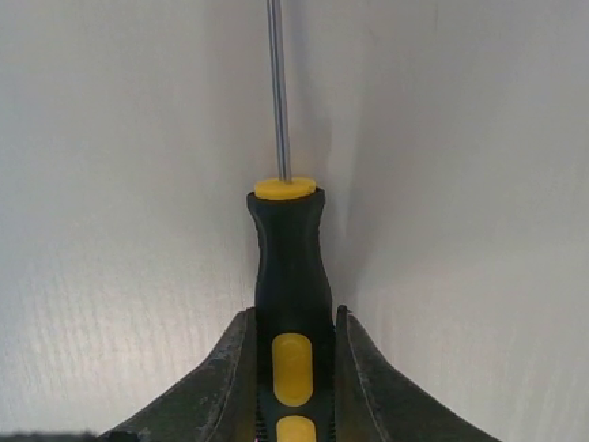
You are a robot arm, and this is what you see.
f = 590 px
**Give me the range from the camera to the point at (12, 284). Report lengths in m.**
0.160 metres

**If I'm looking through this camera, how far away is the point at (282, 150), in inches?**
5.5 inches

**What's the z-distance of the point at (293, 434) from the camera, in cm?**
14.3 centimetres

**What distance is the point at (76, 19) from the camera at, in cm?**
13.3 centimetres

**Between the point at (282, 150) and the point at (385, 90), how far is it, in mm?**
27 millimetres

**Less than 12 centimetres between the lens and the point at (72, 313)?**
Nope

